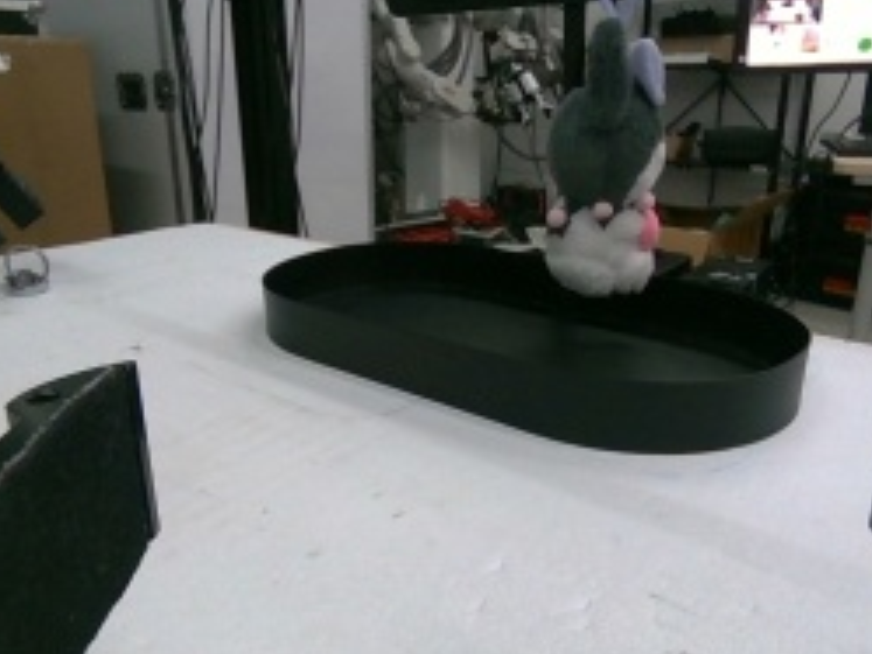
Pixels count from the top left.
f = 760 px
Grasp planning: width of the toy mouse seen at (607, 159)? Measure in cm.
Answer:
5.2
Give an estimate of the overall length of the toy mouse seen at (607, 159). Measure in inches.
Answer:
5.0
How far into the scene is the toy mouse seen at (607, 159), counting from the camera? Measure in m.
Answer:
0.350
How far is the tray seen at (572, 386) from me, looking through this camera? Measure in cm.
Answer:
28.9
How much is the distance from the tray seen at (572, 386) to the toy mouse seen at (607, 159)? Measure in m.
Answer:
0.122
